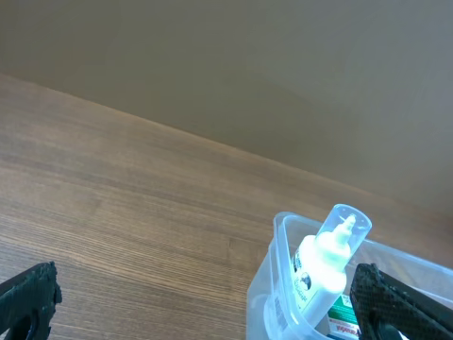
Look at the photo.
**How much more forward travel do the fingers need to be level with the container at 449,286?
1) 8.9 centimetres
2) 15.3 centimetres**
2

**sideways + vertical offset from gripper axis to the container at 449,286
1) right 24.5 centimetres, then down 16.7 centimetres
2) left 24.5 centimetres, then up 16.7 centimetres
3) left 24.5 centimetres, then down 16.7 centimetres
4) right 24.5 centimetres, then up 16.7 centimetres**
1

